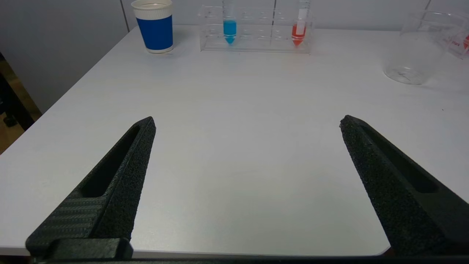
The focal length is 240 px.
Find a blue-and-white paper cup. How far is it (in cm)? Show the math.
Pixel: (154, 29)
Endpoints: (138, 26), (171, 26)
Size in the image = 171 − 138 = 33 px
True size ≈ 6.5 cm
Distance = focal length × true size / size in the image = 240 × 6.5 / 33 = 47.3 cm
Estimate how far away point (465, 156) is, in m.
0.291
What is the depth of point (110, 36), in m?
0.714
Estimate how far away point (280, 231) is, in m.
0.218
